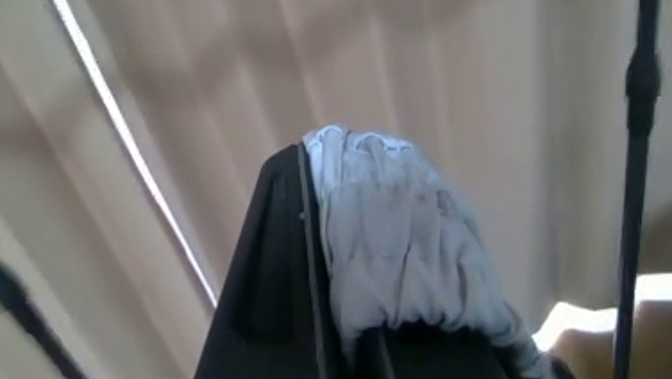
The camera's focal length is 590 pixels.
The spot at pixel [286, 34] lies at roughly 79 cm from the camera.
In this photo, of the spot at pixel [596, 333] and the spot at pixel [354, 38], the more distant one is the spot at pixel [596, 333].
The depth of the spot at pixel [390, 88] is 85 cm.
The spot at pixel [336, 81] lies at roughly 84 cm from the camera.
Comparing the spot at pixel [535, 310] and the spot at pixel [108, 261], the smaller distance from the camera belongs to the spot at pixel [108, 261].
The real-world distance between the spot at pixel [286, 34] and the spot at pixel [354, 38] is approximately 9 cm.
